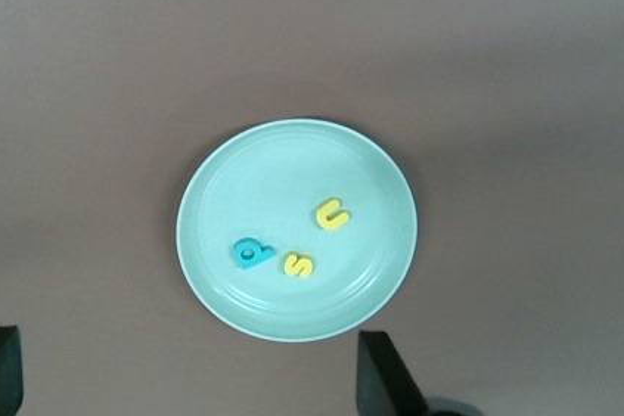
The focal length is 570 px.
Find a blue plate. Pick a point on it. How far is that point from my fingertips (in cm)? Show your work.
Where the fingertips would meet: pixel (194, 343), depth ≈ 16.4 cm
Blue plate: pixel (260, 188), depth ≈ 48.0 cm
Ahead = object depth − fingertip depth = 48.0 − 16.4 = 31.6 cm
Right of the fingertips ≈ 3.4 cm
Down from the fingertips ≈ -1.5 cm
Straight-line distance = √(ahead² + right² + down²) = √(31.6² + 3.4² + (-1.5)²) = 31.8 cm
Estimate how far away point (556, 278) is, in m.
0.505
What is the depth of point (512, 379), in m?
0.531
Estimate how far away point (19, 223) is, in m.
0.491
